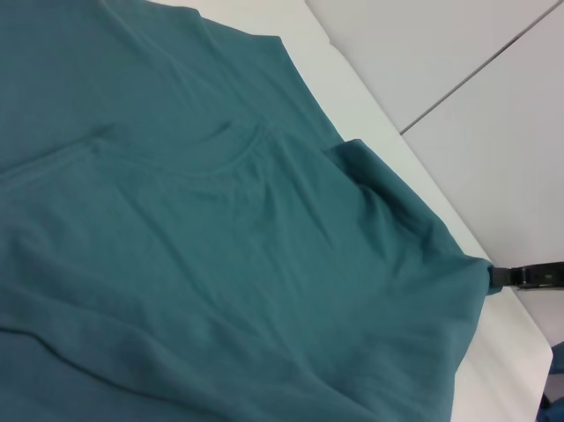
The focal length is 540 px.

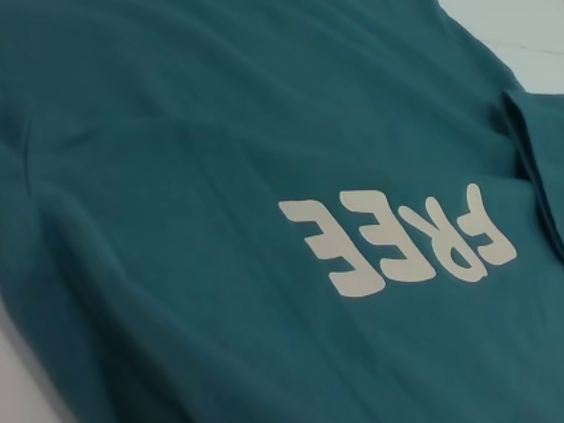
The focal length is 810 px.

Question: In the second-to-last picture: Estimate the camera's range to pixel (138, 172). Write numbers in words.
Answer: thirty-five centimetres

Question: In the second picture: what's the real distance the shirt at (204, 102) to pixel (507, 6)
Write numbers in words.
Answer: fifty centimetres

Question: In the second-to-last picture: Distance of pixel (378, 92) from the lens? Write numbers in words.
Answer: ninety centimetres

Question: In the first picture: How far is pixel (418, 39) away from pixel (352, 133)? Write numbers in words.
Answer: twenty-six centimetres

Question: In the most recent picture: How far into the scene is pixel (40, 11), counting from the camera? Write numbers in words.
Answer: thirty-six centimetres

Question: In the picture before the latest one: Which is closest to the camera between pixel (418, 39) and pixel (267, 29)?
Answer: pixel (267, 29)

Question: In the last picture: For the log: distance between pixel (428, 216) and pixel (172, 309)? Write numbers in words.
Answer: eighteen centimetres

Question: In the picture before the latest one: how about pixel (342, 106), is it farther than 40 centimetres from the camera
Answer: yes

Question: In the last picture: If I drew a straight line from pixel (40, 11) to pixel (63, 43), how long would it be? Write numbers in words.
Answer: two centimetres

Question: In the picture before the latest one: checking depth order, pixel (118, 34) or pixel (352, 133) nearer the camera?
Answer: pixel (118, 34)

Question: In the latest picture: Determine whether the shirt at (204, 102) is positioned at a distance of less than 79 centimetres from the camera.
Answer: yes

